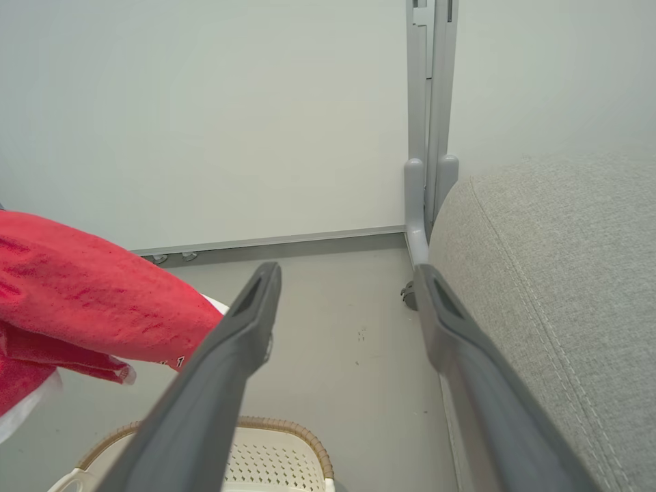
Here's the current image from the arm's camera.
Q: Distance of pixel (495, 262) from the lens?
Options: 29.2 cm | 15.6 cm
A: 29.2 cm
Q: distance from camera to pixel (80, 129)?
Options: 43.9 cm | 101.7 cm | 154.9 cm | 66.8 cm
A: 66.8 cm
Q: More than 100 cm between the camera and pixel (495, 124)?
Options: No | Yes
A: No
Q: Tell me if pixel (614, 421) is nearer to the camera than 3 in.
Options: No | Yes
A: No
